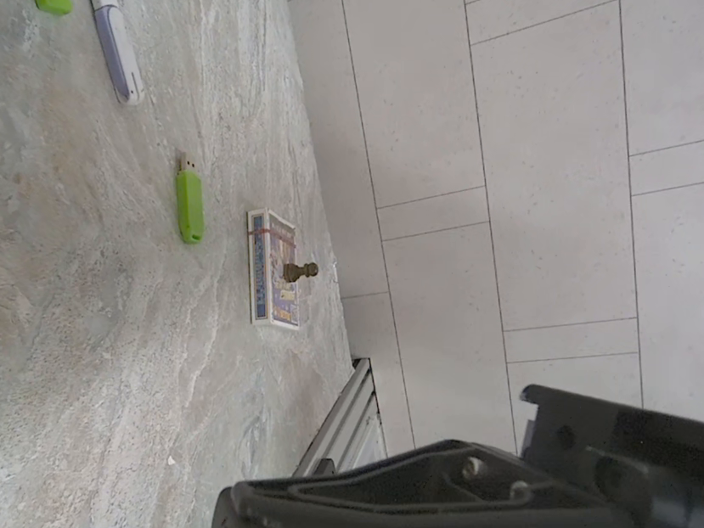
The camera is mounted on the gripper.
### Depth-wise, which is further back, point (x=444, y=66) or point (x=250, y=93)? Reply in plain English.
Between point (x=444, y=66) and point (x=250, y=93), the greater distance from the camera belongs to point (x=444, y=66).

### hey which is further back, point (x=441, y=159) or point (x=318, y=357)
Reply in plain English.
Of the pair point (x=441, y=159) and point (x=318, y=357), the one farther out is point (x=441, y=159).

